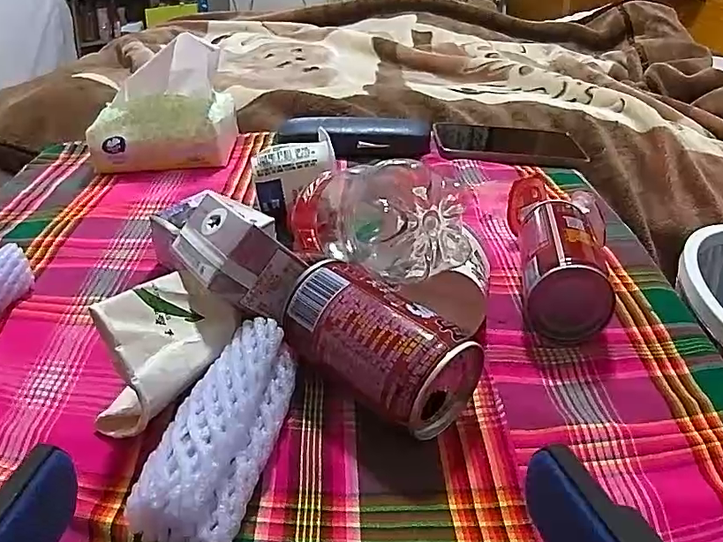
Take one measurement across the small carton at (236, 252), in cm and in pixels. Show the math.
True size ≈ 4.3 cm
Opposite edges: (213, 292), (260, 212)
Size in the image = √((260 − 213)² + (292 − 212)²) = 93 px
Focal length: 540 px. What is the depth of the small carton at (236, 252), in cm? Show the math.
Distance from the camera = focal length × true size / size in the image = 540 × 4.3 / 93 = 25.0 cm
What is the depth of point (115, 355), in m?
0.20
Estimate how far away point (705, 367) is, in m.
0.25
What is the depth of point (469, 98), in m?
0.79
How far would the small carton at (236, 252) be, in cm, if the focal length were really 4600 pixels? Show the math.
Distance from the camera = focal length × true size / size in the image = 4600 × 4.3 / 93 = 212.7 cm
